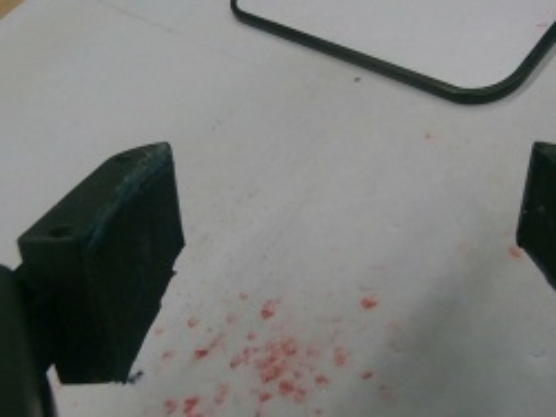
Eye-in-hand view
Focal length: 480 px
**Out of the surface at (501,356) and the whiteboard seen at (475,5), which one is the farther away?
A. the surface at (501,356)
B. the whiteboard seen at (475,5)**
B.

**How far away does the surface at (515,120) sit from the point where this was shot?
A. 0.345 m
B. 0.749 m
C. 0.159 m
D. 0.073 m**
C.

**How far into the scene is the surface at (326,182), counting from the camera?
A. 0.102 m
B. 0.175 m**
B.

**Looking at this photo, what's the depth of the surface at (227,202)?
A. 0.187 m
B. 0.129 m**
A.

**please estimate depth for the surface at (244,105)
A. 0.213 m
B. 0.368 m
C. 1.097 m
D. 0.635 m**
A.

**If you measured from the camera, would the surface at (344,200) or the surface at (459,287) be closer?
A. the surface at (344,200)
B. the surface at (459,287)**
B.

